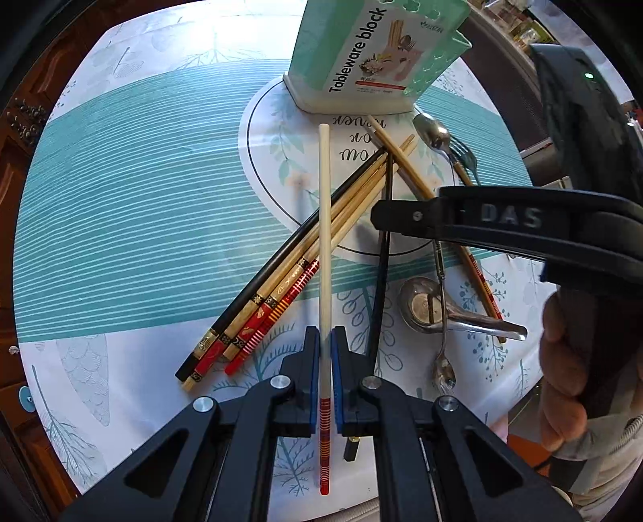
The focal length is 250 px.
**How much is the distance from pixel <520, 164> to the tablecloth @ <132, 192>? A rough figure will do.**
53 centimeters

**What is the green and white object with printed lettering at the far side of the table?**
It is a tableware storage holder, going by the words printed on its front.

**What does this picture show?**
A black hand-held gripper holds a pale chopstick over a round table with a teal and white patterned covering, where more chopsticks, spoons and a fork lie near a green and white utensil holder.

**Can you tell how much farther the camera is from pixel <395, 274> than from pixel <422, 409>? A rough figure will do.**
12 centimeters

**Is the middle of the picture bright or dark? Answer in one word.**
Bright

